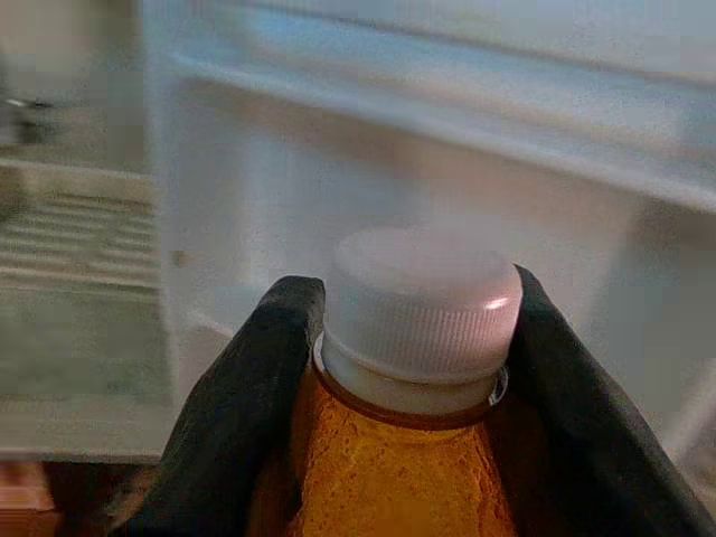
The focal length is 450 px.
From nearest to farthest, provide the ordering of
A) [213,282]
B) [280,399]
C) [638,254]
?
[280,399], [638,254], [213,282]

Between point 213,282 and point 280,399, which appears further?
point 213,282

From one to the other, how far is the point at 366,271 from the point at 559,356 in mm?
31

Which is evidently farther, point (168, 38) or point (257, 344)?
point (168, 38)

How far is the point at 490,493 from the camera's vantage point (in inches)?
2.67

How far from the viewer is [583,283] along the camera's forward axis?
25.8 centimetres

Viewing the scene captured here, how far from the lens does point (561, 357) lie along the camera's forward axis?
0.067m

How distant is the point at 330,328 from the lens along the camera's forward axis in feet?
0.227

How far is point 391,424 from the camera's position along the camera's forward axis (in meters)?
0.065

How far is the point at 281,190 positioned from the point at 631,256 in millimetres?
230

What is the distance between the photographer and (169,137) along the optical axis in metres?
0.279

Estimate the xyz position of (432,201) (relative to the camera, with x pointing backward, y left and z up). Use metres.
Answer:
(-0.279, -0.045, 0.038)

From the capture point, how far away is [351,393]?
2.65 inches

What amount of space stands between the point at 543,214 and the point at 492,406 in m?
0.204

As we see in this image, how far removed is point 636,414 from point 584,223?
202mm

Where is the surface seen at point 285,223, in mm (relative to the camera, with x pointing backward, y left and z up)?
(-352, 56, 32)

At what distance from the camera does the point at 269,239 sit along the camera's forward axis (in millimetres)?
367

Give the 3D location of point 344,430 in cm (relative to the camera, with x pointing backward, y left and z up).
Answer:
(-6.6, 0.2, -2.4)

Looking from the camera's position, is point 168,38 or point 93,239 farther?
point 93,239

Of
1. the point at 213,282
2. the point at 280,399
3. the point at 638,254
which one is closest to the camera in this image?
the point at 280,399

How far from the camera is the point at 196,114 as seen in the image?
28.4 centimetres
